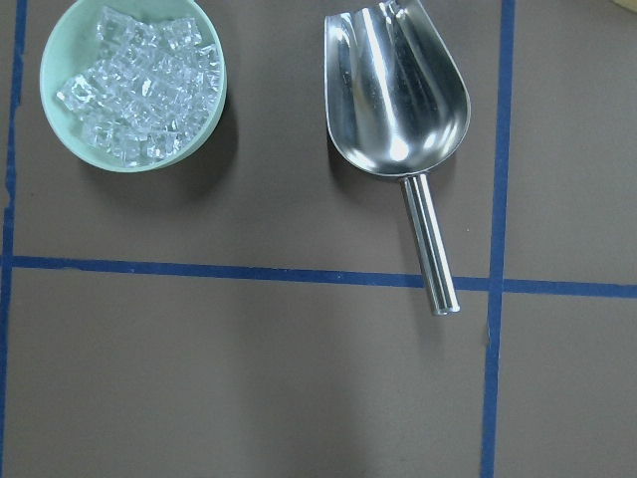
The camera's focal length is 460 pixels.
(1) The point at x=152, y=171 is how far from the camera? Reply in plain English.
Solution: I'd say 0.376 m.
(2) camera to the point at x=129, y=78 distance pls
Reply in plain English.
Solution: About 0.340 m.
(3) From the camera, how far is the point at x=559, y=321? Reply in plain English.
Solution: Somewhere near 0.344 m.
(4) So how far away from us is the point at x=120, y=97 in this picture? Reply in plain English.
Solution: Estimated at 0.340 m.
